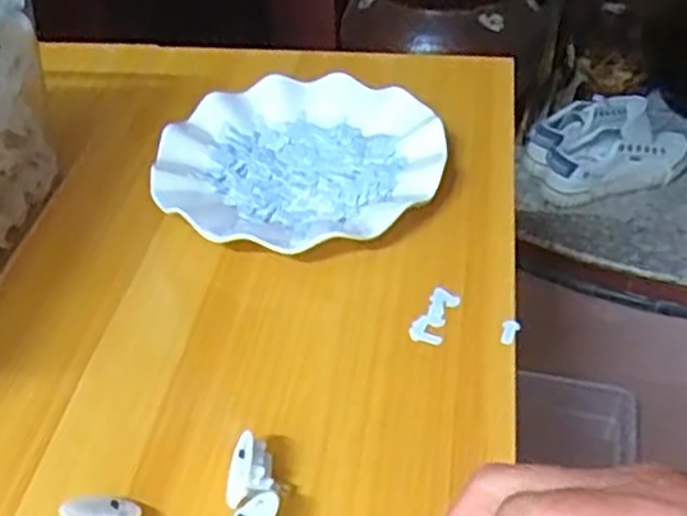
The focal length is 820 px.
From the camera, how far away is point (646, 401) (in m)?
1.030

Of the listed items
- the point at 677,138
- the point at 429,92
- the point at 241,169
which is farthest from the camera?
the point at 677,138

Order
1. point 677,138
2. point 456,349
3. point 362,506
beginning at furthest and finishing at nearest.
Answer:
point 677,138, point 456,349, point 362,506

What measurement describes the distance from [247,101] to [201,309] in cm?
19.4

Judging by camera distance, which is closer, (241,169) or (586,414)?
(241,169)

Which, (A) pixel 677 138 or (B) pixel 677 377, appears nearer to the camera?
(B) pixel 677 377

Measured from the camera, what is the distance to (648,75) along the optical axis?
1390 millimetres

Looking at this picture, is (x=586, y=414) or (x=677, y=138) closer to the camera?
(x=586, y=414)

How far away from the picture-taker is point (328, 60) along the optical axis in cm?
68.7

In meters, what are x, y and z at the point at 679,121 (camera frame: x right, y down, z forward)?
(0.580, -0.234, 1.433)

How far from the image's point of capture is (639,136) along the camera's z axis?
125.2 centimetres

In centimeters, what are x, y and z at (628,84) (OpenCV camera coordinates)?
(48.8, -29.6, 142.0)

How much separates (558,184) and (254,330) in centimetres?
87.1

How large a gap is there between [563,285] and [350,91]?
699 mm

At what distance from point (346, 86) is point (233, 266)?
17.8 centimetres

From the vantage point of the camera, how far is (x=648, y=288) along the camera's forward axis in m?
1.153

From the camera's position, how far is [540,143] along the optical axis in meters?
1.282

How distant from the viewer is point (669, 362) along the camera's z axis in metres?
1.085

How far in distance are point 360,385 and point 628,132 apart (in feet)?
3.192

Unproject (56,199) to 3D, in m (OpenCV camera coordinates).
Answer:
(-0.197, -0.040, 0.559)

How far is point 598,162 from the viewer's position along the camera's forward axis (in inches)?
48.76

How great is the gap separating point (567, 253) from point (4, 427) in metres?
0.913

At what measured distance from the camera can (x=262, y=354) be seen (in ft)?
1.442
